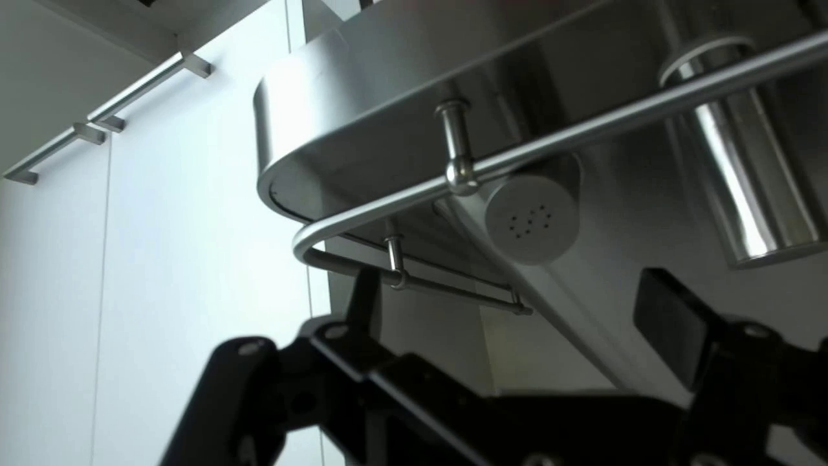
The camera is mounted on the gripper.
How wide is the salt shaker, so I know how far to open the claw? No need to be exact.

Something like 37 mm.

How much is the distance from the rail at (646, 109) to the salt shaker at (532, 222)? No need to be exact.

Around 57 mm.

